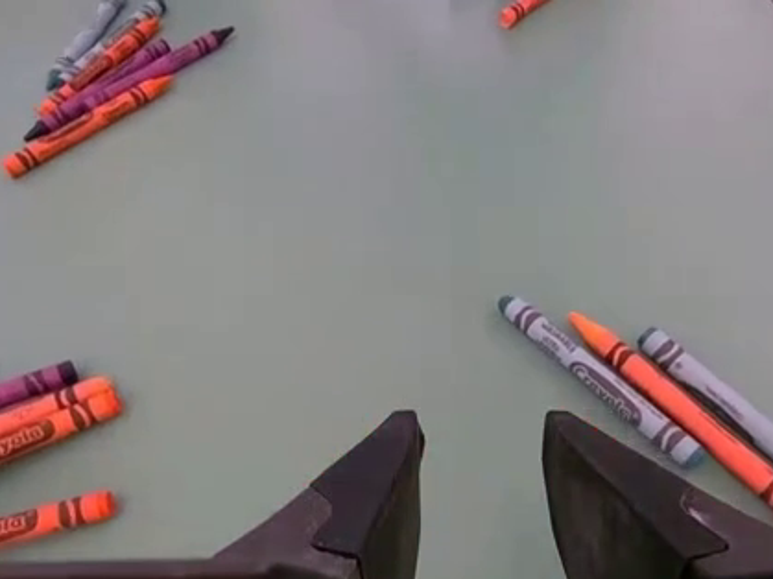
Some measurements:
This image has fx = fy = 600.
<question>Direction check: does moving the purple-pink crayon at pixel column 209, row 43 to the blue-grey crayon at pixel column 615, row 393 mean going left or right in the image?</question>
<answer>right</answer>
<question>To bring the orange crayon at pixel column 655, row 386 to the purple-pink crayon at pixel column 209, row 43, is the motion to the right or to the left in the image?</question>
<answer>left</answer>
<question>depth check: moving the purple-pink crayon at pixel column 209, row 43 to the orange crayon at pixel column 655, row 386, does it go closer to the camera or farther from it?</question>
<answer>closer</answer>
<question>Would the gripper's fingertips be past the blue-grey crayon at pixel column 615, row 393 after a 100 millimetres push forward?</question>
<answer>yes</answer>
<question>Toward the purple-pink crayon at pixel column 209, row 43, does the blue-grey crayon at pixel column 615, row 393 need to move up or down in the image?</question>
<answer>up</answer>
